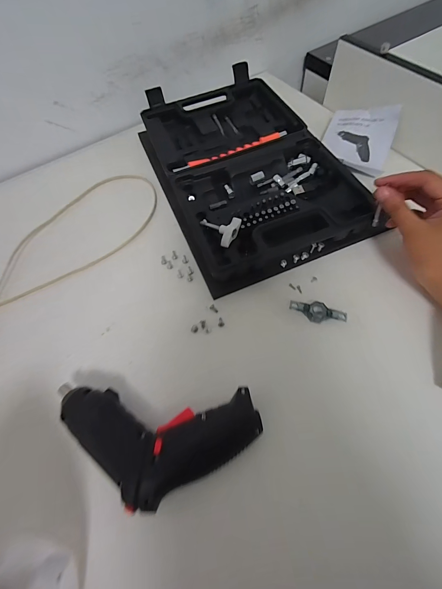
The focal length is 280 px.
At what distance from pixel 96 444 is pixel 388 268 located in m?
0.343

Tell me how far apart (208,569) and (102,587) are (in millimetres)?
83

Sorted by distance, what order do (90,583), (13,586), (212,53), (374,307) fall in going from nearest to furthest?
1. (13,586)
2. (90,583)
3. (374,307)
4. (212,53)

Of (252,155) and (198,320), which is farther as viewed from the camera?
(252,155)

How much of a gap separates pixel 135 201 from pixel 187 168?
8.7cm

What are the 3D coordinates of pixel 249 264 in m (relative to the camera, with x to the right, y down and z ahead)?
(0.030, -0.032, 0.302)

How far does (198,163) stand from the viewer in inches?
15.12

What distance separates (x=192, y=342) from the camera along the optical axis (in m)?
0.298

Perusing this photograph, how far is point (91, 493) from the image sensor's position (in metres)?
0.238

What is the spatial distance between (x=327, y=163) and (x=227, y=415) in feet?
1.094

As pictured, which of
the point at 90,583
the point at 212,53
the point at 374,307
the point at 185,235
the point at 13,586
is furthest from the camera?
the point at 212,53

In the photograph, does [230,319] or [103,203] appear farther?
[103,203]

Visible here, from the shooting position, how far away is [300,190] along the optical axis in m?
0.353

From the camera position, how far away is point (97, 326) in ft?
1.032

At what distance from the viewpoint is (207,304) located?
0.316 metres

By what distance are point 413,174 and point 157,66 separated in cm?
41.5

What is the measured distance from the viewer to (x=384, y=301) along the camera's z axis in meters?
0.303

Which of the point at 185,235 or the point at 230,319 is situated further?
the point at 185,235

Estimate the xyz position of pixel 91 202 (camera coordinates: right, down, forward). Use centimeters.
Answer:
(-18.5, -13.2, 39.4)

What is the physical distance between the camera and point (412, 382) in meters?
0.274

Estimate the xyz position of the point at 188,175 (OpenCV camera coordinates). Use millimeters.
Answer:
(-43, -154, 359)

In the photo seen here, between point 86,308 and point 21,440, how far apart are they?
139 mm

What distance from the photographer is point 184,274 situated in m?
0.335
